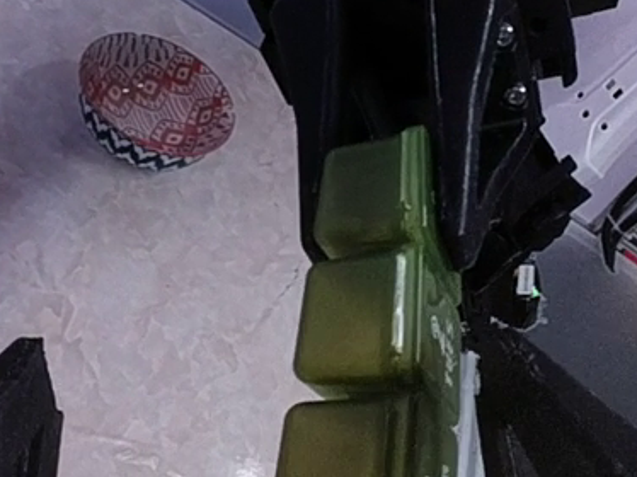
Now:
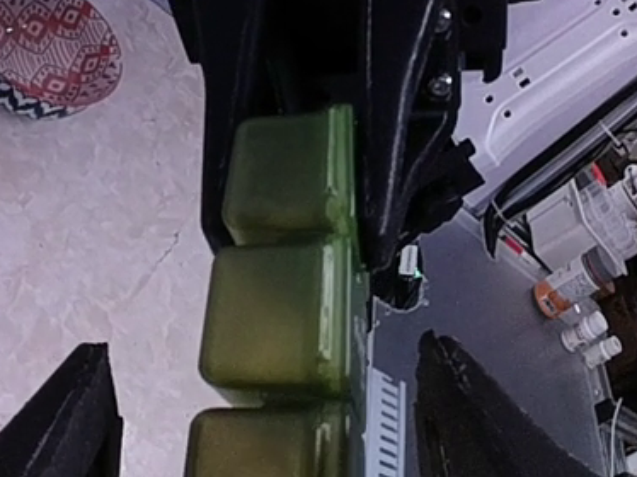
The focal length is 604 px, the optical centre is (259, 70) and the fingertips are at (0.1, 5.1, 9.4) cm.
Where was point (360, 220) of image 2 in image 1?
[439, 225]
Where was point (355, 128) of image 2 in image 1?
[428, 144]
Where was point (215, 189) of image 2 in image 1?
[308, 212]
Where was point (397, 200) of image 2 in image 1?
[477, 203]
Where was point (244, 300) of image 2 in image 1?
[331, 306]
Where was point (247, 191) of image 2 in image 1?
[335, 211]
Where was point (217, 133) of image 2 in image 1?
[309, 163]
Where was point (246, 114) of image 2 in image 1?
[334, 144]
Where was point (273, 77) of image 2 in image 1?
[361, 108]
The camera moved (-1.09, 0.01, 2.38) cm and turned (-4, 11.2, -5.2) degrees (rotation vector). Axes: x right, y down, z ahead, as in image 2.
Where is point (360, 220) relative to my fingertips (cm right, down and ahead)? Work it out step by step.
Same point in image 1: (439, 225)
Lens distortion: too large to triangulate
Depth ≈ 10.8 cm
Right of the camera ≈ 1.9 cm
Down from the camera ≈ 2.8 cm
From the fingertips = (right, down, depth) − fingertips = (1.9, 2.8, 10.8) − (0.1, 5.1, 9.4) = (1.8, -2.3, 1.4) cm
Is that point where the fingertips would close? no
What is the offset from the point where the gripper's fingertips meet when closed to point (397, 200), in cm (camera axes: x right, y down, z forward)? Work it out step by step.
Same point in image 1: (477, 203)
Lens distortion: too large to triangulate
Depth ≈ 11.7 cm
Right of the camera ≈ 2.8 cm
Down from the camera ≈ 2.6 cm
From the fingertips = (right, down, depth) − fingertips = (2.8, 2.6, 11.7) − (0.1, 5.1, 9.4) = (2.7, -2.5, 2.3) cm
Is that point where the fingertips would close? no
